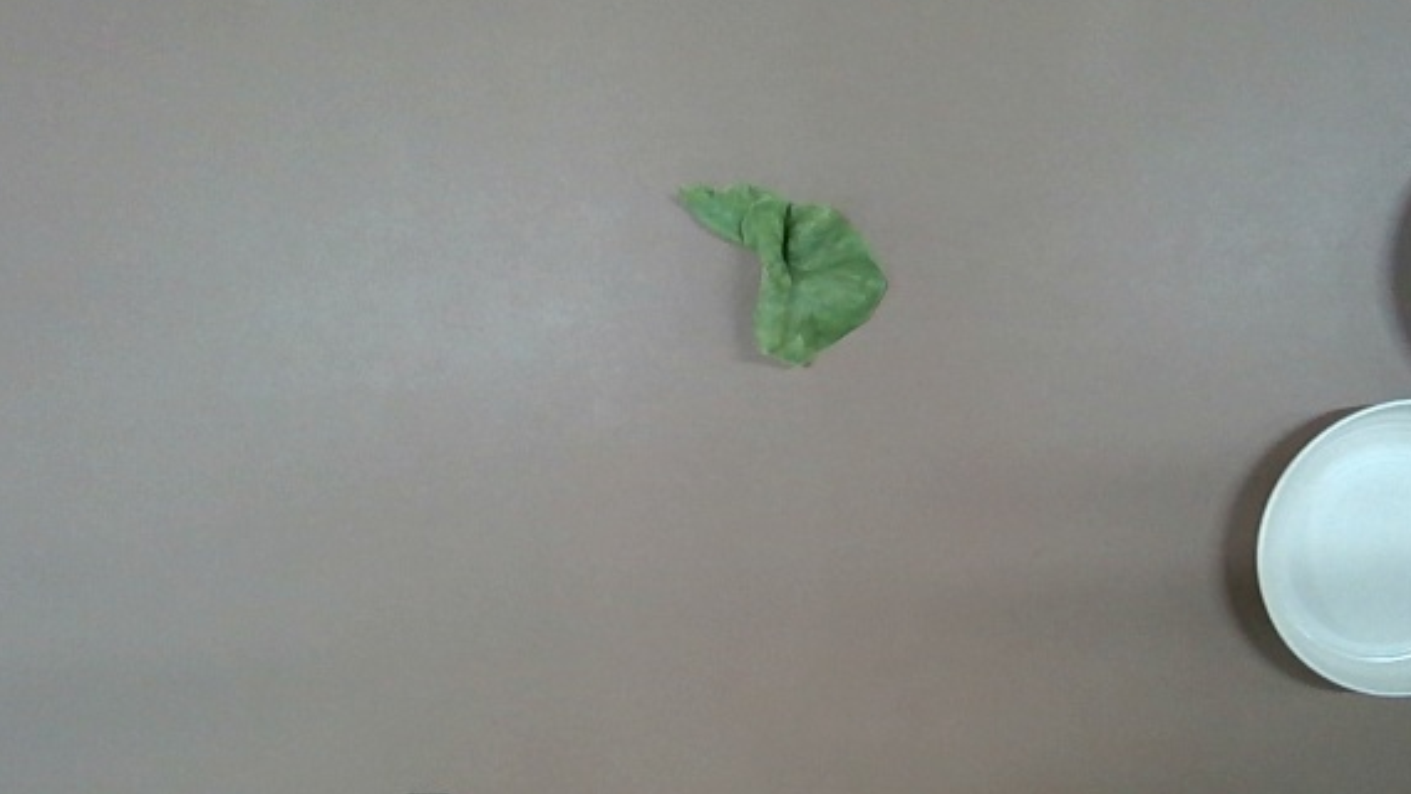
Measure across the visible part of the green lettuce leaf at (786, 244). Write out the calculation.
True size ≈ 11.2 cm
Opposite edges: (755, 187), (837, 340)
Apparent size = √((837 − 755)² + (340 − 187)²) = 174 px
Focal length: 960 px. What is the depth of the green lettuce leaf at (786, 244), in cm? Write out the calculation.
Distance = focal length × true size ÷ apparent size = 960 × 11.2 ÷ 174 = 61.8 cm
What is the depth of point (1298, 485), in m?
0.64
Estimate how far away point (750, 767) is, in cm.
67.7
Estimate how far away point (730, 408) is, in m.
0.65
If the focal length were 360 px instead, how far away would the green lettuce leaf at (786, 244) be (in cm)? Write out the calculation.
Distance = focal length × true size ÷ apparent size = 360 × 11.2 ÷ 174 = 23.2 cm
